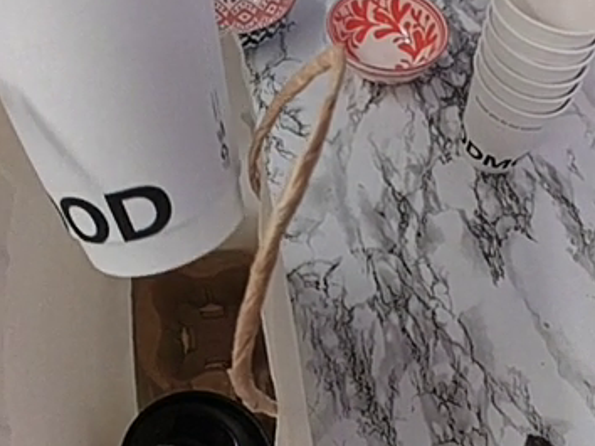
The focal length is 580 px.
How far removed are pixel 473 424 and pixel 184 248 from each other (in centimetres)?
32.2

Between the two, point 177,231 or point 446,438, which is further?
point 446,438

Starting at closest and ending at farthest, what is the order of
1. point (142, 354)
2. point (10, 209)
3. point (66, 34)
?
point (66, 34)
point (10, 209)
point (142, 354)

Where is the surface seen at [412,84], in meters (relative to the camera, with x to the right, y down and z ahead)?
(0.113, -0.136, 0.555)

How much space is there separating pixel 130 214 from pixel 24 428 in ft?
0.39

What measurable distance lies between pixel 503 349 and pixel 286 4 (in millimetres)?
384

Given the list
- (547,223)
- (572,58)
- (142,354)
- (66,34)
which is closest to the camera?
(66,34)

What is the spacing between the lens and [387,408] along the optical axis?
422mm

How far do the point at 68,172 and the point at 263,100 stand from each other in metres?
0.40

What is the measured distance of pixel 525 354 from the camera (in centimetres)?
43.7

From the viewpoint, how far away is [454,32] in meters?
0.59

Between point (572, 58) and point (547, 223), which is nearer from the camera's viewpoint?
point (572, 58)

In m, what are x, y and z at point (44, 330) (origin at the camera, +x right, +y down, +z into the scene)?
(-0.121, 0.052, 0.257)

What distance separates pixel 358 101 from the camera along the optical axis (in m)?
0.55

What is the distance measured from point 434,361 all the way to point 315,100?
0.27 meters

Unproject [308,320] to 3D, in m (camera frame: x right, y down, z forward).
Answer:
(0.008, 0.077, 0.453)

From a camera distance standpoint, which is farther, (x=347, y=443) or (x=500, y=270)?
(x=500, y=270)

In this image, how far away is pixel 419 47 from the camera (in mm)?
545

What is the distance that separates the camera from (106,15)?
0.13 metres

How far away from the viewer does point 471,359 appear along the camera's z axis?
43.7 cm

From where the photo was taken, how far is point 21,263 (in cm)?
24.5

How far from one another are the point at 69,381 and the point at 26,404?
5.3 cm

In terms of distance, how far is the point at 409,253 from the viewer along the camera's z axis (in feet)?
1.56
